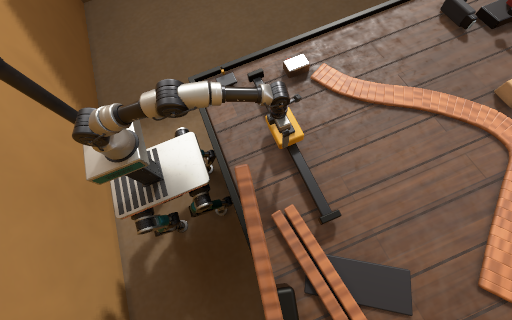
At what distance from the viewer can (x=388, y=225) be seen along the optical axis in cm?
97.3

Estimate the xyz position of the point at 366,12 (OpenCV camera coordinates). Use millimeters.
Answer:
(682, -911, 1399)

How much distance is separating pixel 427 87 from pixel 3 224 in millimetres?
2238

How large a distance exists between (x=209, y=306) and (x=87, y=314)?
727 millimetres

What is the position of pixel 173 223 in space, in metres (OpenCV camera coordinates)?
(-0.518, 0.398, 1.422)

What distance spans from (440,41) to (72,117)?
190.3 centimetres

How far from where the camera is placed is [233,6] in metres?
2.74

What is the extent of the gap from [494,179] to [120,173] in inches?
64.57

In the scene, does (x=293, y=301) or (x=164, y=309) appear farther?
(x=164, y=309)

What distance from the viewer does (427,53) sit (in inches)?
50.32

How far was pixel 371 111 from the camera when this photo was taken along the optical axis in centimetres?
117.9

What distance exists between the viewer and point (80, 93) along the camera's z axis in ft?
7.05

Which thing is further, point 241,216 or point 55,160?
point 55,160

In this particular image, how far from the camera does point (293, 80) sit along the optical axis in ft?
4.26

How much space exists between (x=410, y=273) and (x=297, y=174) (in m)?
0.59

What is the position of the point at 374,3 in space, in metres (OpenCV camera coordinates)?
(1.326, -1.751, 2.535)

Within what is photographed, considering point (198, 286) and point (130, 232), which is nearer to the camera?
point (198, 286)

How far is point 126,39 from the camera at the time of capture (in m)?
2.71

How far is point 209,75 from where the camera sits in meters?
1.35

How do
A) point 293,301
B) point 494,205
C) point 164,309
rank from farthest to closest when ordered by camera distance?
point 164,309
point 494,205
point 293,301

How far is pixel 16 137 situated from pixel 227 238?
1.47 m

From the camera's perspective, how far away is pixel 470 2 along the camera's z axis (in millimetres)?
1383

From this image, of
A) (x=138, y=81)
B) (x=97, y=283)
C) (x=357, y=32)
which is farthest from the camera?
(x=138, y=81)
